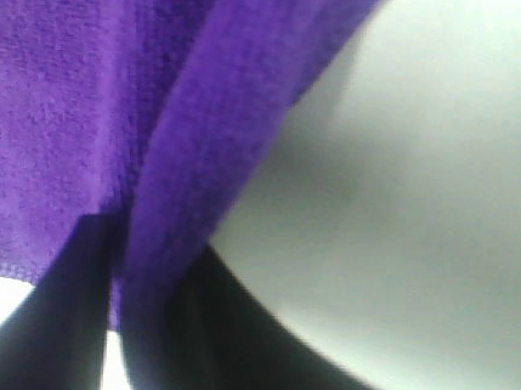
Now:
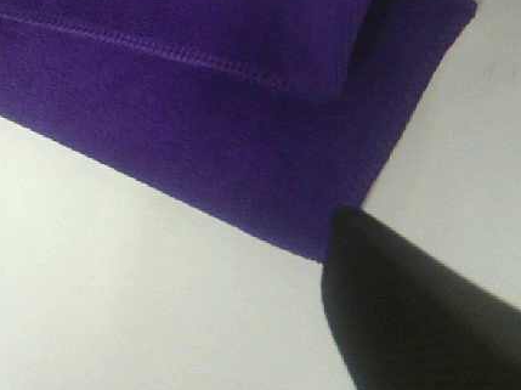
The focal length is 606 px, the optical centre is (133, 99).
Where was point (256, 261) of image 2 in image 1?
out of view
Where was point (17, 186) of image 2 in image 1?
out of view
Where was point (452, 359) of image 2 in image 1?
on the gripper
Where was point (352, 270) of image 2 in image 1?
on the gripper
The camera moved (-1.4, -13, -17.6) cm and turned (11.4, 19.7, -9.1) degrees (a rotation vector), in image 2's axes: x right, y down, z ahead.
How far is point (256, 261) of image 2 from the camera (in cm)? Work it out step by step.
Same point in image 1: out of view, so can't triangulate
Estimated depth ≈ 24.0 cm
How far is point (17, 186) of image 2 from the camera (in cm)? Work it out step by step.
Same point in image 1: out of view, so can't triangulate
Estimated depth ≈ 26.7 cm
